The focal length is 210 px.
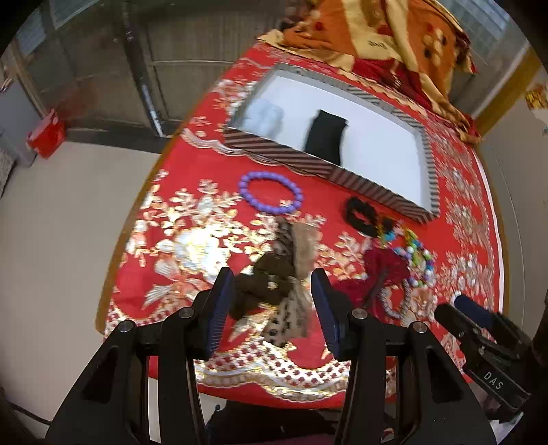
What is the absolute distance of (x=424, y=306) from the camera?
0.23 meters

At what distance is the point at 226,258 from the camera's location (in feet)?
0.74

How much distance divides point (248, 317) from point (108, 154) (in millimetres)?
1629

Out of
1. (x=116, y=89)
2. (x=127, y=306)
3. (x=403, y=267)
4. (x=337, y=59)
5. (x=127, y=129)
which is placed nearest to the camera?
(x=127, y=306)

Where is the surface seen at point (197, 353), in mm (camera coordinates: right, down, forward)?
(-27, 47, 63)

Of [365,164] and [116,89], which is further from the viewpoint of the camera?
[116,89]

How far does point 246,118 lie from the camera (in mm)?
245

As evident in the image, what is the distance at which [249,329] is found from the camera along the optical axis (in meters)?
0.20

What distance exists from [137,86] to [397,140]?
4.047 ft

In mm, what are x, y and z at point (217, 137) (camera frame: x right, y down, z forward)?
(-78, -126, 281)

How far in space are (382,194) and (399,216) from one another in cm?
5.5

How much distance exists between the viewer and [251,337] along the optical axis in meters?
0.20

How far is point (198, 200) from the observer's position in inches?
9.60

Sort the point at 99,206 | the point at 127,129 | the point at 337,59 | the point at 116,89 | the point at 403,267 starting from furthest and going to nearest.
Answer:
1. the point at 127,129
2. the point at 99,206
3. the point at 116,89
4. the point at 337,59
5. the point at 403,267

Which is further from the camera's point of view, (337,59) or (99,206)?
(99,206)

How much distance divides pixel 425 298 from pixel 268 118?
0.34 meters

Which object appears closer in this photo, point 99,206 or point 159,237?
point 159,237

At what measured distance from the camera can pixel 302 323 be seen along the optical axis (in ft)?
0.62

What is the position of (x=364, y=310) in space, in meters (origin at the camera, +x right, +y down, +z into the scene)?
(0.039, 0.037, 0.077)

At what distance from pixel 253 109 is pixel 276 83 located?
16.1 centimetres

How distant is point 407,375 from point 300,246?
155 mm

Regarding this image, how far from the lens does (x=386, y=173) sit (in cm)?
29.6

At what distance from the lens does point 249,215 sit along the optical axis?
24.5 cm
